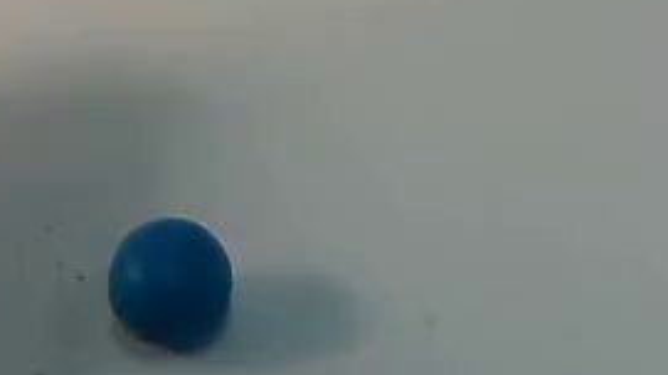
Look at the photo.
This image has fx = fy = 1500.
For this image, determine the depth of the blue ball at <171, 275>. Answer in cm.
That's 47.9cm.
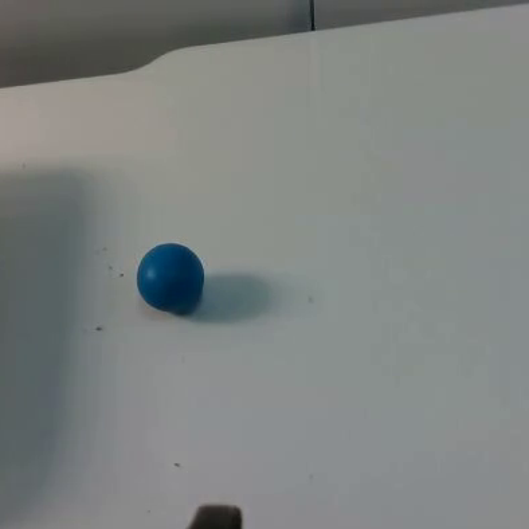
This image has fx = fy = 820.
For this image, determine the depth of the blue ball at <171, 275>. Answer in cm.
That's 47.8cm.
